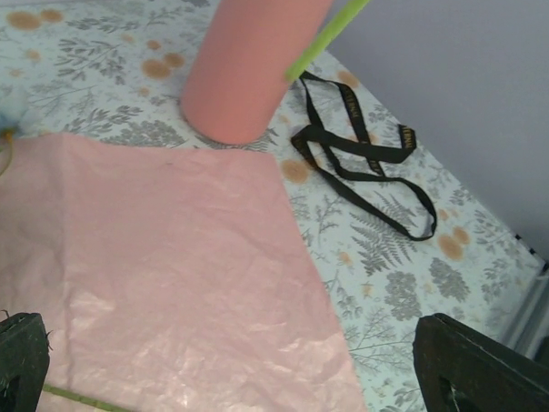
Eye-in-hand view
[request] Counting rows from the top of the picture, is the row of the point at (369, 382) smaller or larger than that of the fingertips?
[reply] larger
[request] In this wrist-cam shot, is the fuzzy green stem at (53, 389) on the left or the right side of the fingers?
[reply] left
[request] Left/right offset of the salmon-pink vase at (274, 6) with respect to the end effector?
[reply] 1.6 inches right
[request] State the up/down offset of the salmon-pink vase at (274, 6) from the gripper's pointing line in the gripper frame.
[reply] 2.9 inches up
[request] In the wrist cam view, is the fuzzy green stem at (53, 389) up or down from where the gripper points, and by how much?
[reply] 7.4 inches down
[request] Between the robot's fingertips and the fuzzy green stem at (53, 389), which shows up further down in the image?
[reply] the fuzzy green stem at (53, 389)
